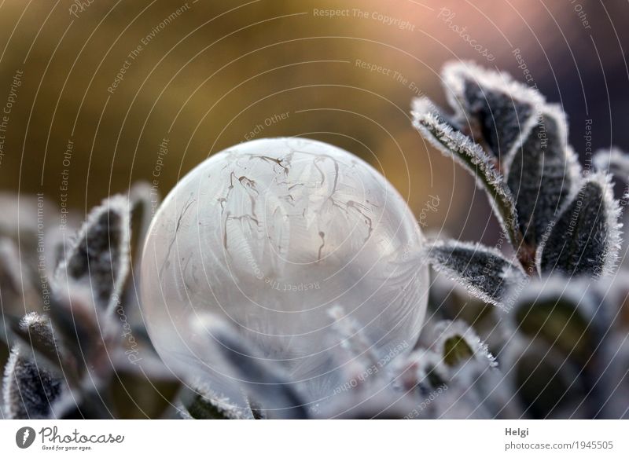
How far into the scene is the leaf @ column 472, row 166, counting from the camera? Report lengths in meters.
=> 0.117 m.
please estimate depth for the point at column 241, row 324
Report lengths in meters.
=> The point at column 241, row 324 sits about 0.123 m away.
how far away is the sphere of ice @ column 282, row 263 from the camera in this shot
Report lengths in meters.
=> The depth is 0.122 m.
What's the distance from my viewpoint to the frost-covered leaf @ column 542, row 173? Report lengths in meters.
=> Approximately 0.125 m.
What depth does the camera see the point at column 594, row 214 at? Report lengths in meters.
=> 0.115 m, roughly.
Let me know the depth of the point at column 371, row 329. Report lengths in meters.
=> It's about 0.127 m away.
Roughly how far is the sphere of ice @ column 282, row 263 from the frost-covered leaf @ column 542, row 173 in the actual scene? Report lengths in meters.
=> Estimated: 0.039 m.
